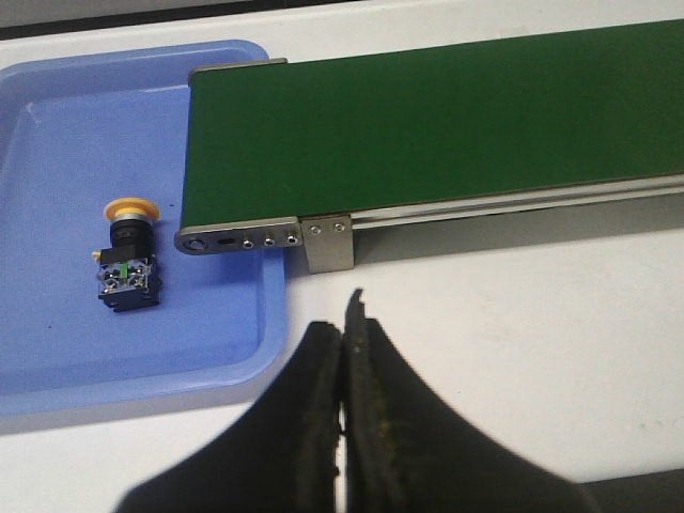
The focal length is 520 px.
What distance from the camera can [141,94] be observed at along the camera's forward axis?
0.499m

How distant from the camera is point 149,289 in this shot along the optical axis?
0.363m

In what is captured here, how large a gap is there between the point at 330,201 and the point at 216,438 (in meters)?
0.276

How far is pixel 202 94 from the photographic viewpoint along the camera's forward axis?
1.322 feet

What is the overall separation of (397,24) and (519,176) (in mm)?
274

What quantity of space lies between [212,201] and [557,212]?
259 millimetres

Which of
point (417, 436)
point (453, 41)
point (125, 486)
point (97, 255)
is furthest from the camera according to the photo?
point (453, 41)

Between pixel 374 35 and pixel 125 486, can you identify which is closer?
pixel 125 486

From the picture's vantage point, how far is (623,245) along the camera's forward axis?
0.387 meters

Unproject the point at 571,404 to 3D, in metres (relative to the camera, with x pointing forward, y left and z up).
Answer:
(0.330, -0.143, -0.107)

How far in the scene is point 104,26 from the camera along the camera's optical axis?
0.564 m

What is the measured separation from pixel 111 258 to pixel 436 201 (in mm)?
227

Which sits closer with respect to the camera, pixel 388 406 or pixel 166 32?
pixel 388 406

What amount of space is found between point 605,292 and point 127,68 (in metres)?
0.442

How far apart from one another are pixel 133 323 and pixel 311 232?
5.78 inches

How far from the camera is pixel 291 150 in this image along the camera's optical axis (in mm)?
368

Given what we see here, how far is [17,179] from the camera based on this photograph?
1.480 ft

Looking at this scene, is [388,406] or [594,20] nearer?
[388,406]

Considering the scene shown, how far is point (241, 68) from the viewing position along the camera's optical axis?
1.363 feet

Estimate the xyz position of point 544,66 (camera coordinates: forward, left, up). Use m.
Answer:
(0.399, -0.152, 0.125)

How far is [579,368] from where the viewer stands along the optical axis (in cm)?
34.2

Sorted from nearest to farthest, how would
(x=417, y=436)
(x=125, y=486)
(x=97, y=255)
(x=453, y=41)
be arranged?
(x=417, y=436), (x=125, y=486), (x=97, y=255), (x=453, y=41)

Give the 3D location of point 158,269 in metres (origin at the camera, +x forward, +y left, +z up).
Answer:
(0.396, 0.139, -0.028)
